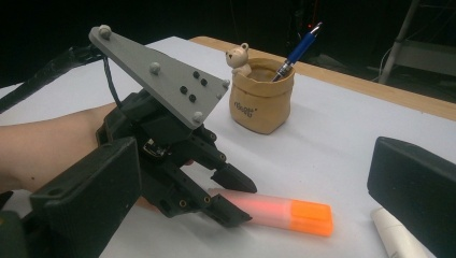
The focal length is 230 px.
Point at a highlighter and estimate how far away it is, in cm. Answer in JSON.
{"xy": [295, 215], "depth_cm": 20.0}
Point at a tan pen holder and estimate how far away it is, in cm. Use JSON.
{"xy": [260, 97], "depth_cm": 27.6}
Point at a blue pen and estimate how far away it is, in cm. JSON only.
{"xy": [308, 40], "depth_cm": 27.5}
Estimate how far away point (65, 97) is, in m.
0.40
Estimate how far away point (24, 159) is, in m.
0.16
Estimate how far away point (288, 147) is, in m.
0.29
